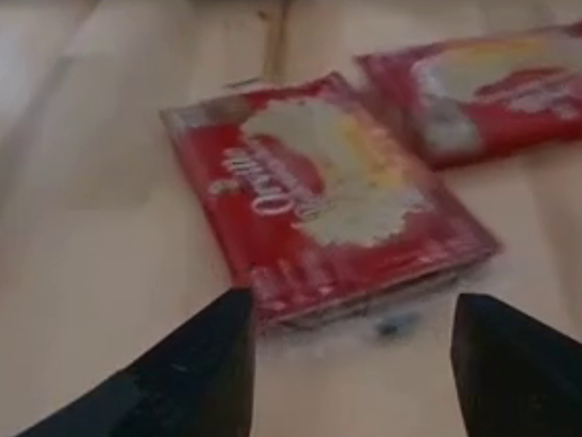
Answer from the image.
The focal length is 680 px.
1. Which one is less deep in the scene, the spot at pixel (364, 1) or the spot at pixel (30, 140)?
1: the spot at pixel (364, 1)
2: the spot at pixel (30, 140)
2
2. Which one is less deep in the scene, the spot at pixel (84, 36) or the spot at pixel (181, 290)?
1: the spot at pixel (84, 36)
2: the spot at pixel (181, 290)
2
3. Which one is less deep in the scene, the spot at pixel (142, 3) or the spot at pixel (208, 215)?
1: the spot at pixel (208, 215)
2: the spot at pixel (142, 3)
1
